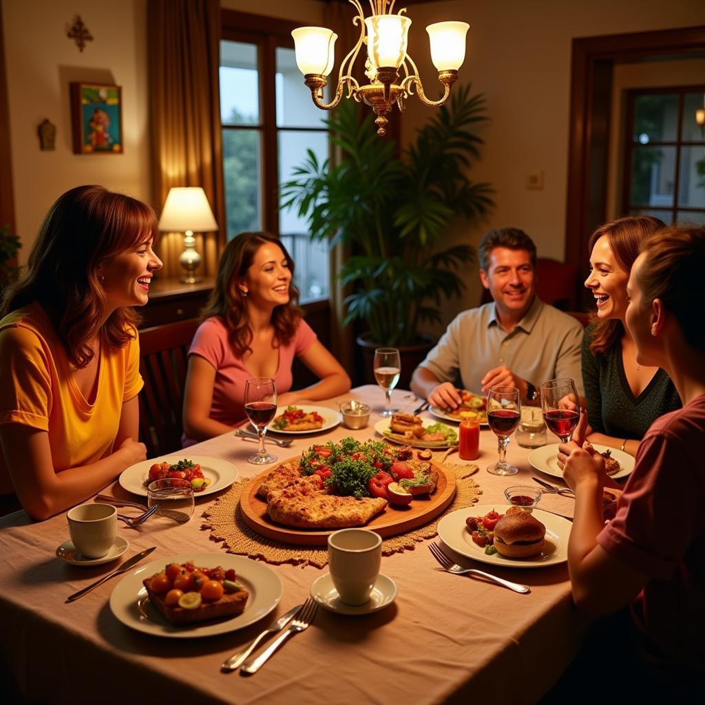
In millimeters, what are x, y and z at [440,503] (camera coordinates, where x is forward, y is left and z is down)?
(1716, -184, 315)

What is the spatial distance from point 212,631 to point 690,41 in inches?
168

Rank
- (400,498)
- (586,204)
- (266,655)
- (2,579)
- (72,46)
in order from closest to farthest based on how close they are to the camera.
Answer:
(266,655)
(2,579)
(400,498)
(72,46)
(586,204)

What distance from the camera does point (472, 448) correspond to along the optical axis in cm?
205

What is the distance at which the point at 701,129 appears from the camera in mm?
4918

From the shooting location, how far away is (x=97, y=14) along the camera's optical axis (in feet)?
13.7

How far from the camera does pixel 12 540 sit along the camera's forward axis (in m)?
1.59

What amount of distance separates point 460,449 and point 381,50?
979mm

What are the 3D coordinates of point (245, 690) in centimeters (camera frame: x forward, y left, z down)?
(113, 15, 46)

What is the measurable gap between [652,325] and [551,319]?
1.55 metres

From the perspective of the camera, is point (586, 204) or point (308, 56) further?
point (586, 204)

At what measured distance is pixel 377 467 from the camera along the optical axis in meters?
1.82

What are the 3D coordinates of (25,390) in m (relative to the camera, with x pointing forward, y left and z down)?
(1.73, 0.69, 0.08)

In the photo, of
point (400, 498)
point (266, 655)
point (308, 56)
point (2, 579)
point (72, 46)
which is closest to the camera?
point (266, 655)

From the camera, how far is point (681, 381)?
1.39 meters

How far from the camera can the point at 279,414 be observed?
95.7 inches

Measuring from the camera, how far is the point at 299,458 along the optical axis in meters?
2.01

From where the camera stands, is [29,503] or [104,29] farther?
[104,29]

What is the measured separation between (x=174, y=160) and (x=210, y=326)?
2.10 metres

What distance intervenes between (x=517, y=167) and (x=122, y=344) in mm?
3612

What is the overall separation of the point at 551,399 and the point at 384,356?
1.98 ft

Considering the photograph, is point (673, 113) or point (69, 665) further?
point (673, 113)

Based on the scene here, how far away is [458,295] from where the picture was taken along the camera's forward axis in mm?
5219
